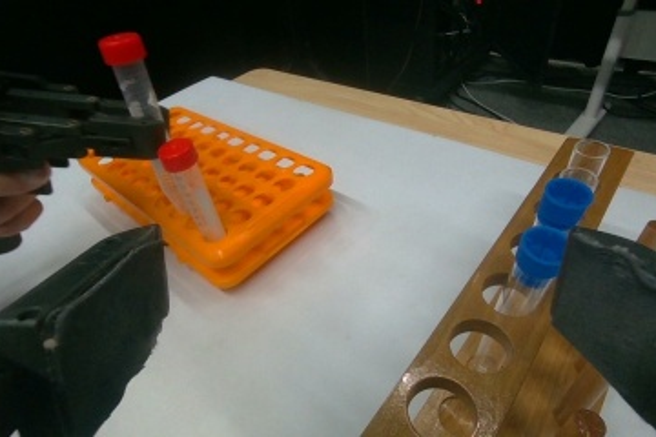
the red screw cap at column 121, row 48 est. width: 1.9 cm
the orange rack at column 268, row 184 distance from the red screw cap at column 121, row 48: 14.3 cm
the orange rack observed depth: 31.1 cm
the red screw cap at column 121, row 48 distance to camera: 19.4 cm
